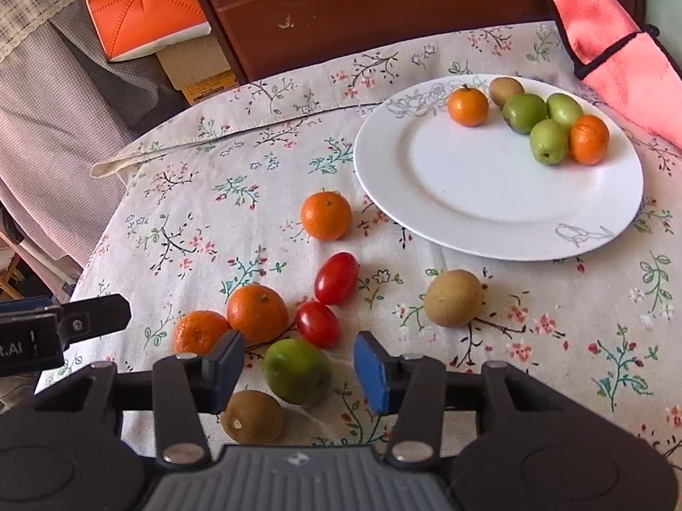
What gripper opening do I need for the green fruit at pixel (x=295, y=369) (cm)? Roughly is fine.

3 centimetres

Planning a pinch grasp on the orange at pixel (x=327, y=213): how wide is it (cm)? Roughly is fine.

3 centimetres

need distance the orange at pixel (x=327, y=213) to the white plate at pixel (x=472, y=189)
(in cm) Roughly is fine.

9 centimetres

